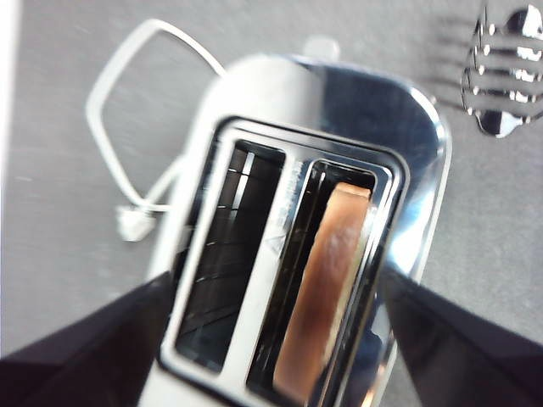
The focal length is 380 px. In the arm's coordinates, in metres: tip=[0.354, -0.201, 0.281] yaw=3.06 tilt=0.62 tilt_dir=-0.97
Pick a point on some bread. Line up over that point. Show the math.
Bread: at (333, 264)
Going straight down, the gripper lands at: (339, 269)
Gap right in the picture ~ -0.003 m
Gap up in the picture ~ 0.003 m
Picture right, in the arm's axes = (cos(yaw), sin(yaw)) = (cos(3.06), sin(3.06)) = (-0.997, 0.082)
Picture up, in the arm's axes = (-sin(yaw), cos(yaw)) = (-0.082, -0.997)
Move = gap right * picture right + gap up * picture up = -0.003 * (-0.997, 0.082) + 0.003 * (-0.082, -0.997) = (0.003, -0.003) m
Target = tip + move = (0.354, -0.201) + (0.003, -0.003) = (0.357, -0.204) m
Length of the move = sqrt(0.003**2 + (-0.003)**2) = 0.004 m
Lined up before the move (within 0.02 m)? 0.004 < 0.02, so yes
